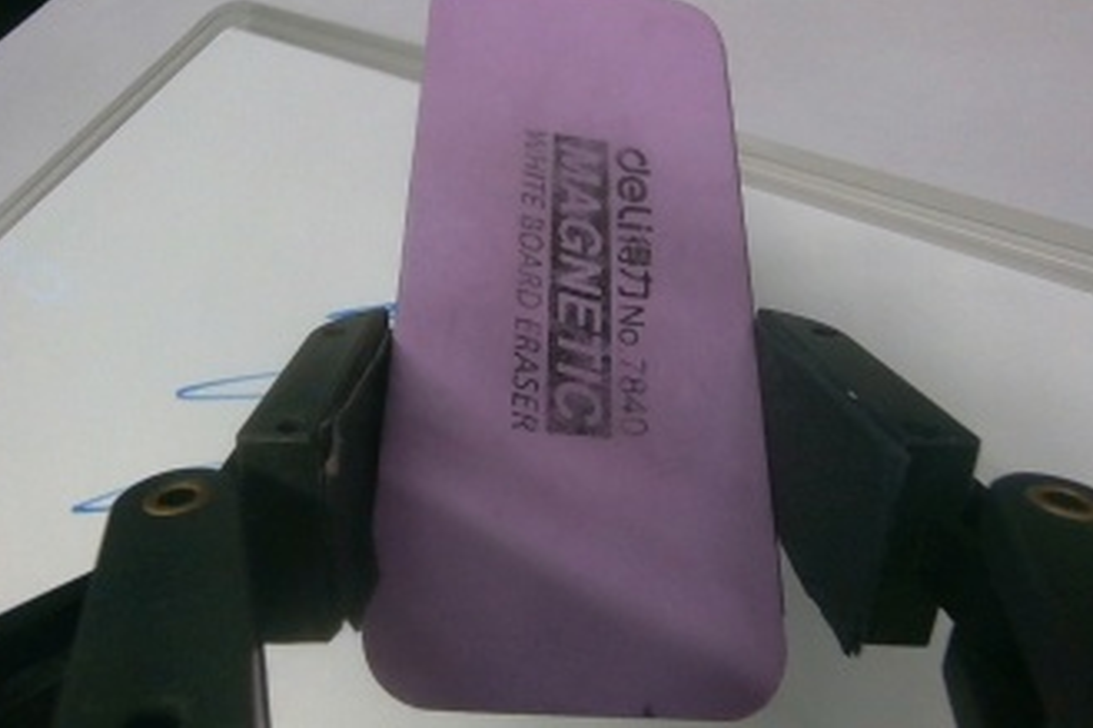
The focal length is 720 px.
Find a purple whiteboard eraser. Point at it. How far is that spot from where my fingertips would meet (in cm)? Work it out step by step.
Where the fingertips would meet: at (554, 370), depth: about 11.2 cm
Purple whiteboard eraser: at (579, 600), depth: about 8.2 cm
Forward = object depth - fingertip depth = 8.2 - 11.2 = -3.0 cm
Right of the fingertips: about 0.1 cm
Down from the fingertips: about 2.4 cm
Straight-line distance = sqrt(forward^2 + right^2 + down^2) = sqrt((-3.0)^2 + 0.1^2 + 2.4^2) = 3.8 cm
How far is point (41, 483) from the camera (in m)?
0.230
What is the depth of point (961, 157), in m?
0.211
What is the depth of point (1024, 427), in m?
0.161
